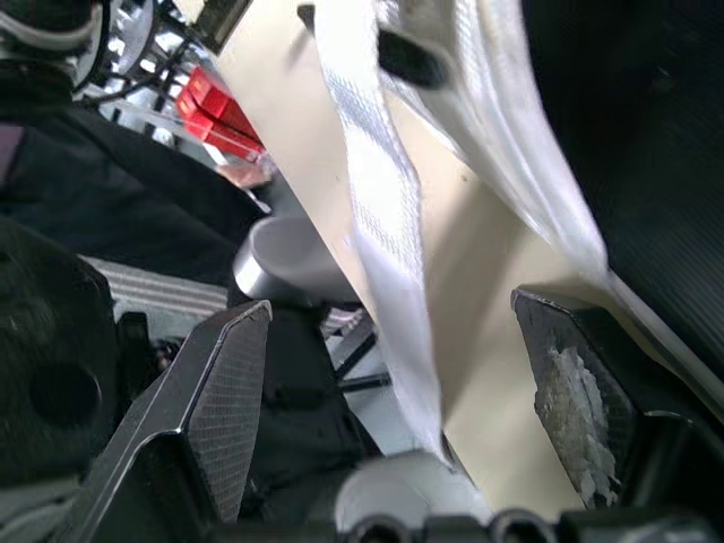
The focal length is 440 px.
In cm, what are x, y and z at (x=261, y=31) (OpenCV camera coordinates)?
(-5.3, -12.5, 22.4)

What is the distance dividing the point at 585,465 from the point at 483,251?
5.7cm

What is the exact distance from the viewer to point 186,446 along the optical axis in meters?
0.061

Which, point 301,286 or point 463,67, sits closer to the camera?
point 463,67

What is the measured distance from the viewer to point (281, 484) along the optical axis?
0.269m

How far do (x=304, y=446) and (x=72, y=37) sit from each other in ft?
0.935

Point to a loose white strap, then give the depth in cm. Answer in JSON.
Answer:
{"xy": [385, 226], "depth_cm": 9.2}

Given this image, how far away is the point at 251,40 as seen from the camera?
230 millimetres

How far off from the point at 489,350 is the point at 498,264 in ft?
0.071

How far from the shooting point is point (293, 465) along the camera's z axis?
0.274 meters

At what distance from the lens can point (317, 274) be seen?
1.233ft

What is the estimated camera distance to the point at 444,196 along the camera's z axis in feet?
0.408

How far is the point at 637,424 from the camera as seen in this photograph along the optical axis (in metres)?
0.060

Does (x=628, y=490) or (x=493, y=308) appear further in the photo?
(x=493, y=308)

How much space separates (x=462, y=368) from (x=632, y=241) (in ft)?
0.186

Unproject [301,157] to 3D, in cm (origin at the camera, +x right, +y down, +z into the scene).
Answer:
(-2.8, -5.1, 19.4)

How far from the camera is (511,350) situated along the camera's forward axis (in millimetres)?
102

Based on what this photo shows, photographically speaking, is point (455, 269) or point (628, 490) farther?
point (455, 269)
